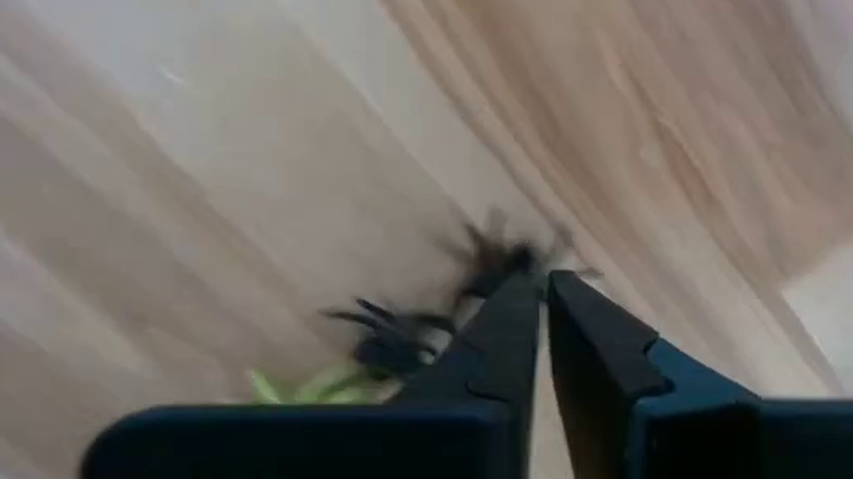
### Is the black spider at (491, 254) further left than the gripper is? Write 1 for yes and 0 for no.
1

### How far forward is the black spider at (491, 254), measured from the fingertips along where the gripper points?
About 0.8 cm, forward only.

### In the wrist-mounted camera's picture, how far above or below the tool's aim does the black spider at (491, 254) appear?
Go 0.5 cm up.

